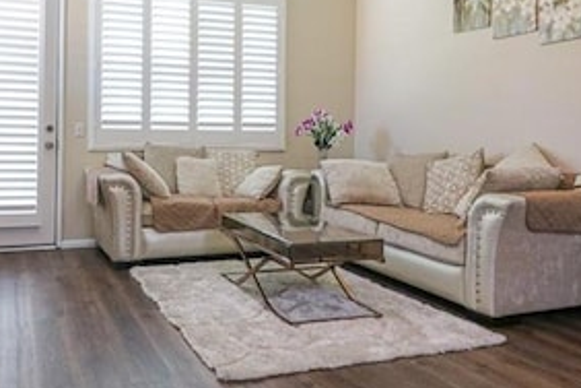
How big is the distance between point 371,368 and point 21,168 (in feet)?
11.2

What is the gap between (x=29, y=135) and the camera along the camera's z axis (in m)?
4.69

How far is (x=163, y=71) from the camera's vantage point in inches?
201

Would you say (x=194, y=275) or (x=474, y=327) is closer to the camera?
(x=474, y=327)

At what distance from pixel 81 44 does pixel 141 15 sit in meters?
0.58

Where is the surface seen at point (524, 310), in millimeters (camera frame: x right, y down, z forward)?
(1264, 621, 3370)

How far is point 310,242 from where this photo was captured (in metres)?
3.15

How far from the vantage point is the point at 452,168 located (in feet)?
14.0

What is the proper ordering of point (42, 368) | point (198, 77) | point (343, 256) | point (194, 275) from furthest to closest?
point (198, 77)
point (194, 275)
point (343, 256)
point (42, 368)

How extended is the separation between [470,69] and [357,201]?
136 cm

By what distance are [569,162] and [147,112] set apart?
3.34 m

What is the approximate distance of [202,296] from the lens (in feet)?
11.8

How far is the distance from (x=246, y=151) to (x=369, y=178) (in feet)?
4.04

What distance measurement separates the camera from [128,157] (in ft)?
15.0

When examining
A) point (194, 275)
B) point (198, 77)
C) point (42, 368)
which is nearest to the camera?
point (42, 368)

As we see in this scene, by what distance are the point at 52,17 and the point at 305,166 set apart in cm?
274

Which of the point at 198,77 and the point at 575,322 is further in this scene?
the point at 198,77

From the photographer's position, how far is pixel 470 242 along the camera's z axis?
3.33 meters

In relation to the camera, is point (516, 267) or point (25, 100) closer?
point (516, 267)

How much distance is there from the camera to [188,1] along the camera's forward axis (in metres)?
5.14

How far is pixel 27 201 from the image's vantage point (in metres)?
4.72

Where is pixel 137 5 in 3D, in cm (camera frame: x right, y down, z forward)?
(-137, -168, 495)

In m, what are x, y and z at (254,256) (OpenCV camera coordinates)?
(-0.32, 0.50, 4.84)
